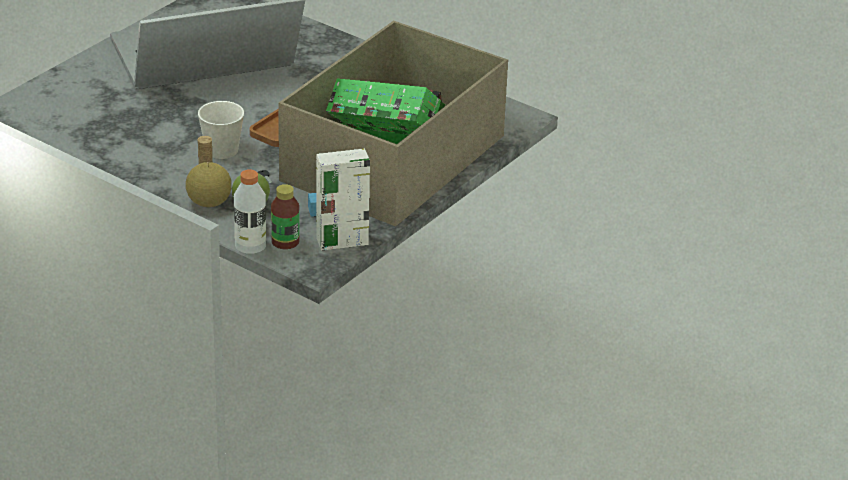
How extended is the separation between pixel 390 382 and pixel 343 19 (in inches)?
64.18

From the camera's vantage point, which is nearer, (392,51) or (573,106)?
(392,51)

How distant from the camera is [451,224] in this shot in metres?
5.123

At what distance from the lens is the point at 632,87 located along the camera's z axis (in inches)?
223.78

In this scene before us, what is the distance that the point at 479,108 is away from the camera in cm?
396.8

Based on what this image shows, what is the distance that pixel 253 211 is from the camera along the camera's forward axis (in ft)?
12.144

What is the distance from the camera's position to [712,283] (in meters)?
4.954

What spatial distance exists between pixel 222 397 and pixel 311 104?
678mm

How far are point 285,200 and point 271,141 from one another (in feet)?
1.135

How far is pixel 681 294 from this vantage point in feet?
16.123

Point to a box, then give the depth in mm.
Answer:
(382,106), 3912 mm

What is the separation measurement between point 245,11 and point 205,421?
3.037 feet

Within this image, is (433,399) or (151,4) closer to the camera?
(433,399)

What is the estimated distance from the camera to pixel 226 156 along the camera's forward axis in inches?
157.52

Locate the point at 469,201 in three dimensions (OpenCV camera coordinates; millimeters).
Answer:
(112, -95, 5207)

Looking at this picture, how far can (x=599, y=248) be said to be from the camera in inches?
199.13

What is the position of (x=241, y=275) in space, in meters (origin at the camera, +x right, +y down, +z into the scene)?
(-0.424, 0.083, 4.924)

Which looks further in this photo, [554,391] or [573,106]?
[573,106]
